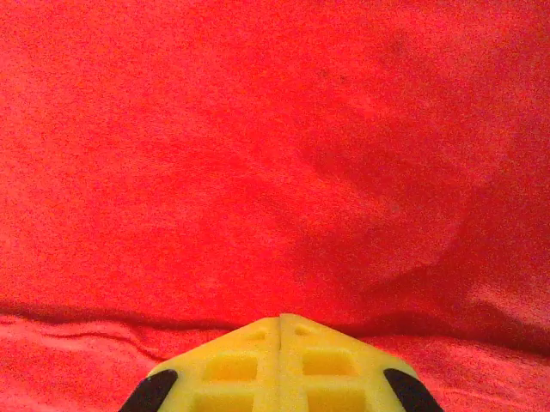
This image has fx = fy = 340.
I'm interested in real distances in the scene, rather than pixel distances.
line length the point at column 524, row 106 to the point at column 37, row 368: 23.4 centimeters
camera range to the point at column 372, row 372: 6.2 centimeters
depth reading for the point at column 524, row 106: 8.8 centimeters
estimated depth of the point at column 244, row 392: 5.9 centimeters
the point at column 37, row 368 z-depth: 17.1 centimeters
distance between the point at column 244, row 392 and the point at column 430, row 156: 7.9 centimeters
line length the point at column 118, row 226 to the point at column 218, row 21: 9.0 centimeters
